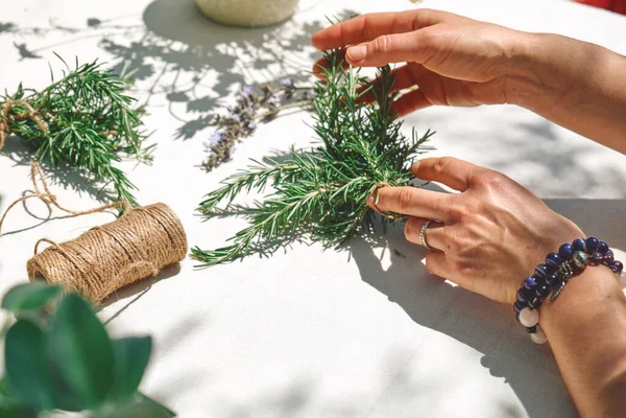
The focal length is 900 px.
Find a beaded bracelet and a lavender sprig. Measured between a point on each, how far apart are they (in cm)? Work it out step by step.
Beaded bracelet: pixel (558, 279), depth: about 60.9 cm
Lavender sprig: pixel (251, 116), depth: about 81.0 cm
Offset across the image: about 25.6 cm
Depth offset = 81.0 - 60.9 = 20.1 cm
Straight-line distance = sqrt(offset across the image^2 + depth offset^2) = sqrt(25.6^2 + 20.1^2) = 32.5 cm
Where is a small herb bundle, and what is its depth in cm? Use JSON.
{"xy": [323, 169], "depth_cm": 69.4}
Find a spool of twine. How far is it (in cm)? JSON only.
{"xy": [112, 253], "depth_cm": 63.9}
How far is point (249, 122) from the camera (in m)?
0.802
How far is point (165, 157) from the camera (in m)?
0.767
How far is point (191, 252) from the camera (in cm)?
68.4
